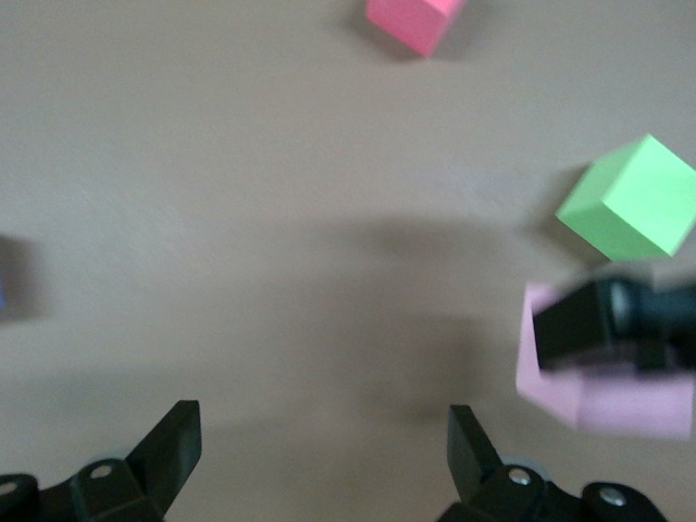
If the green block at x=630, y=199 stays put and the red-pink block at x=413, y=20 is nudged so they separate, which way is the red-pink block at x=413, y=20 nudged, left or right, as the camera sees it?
Left.

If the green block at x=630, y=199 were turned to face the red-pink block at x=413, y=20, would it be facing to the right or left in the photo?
Left.

